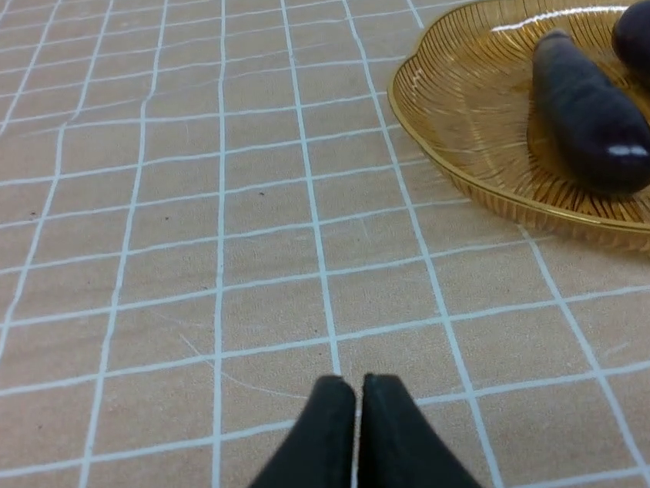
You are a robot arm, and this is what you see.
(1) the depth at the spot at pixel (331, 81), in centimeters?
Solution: Approximately 45.0 cm.
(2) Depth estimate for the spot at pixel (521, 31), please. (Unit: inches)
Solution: Its depth is about 16.5 in.
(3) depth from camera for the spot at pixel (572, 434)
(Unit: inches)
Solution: 9.5 in, roughly.
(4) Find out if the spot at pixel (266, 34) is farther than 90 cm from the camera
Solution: no
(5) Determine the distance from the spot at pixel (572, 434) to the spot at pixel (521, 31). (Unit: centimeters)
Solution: Close to 26.4 cm.
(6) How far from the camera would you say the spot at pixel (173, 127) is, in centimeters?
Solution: The depth is 42.8 cm.
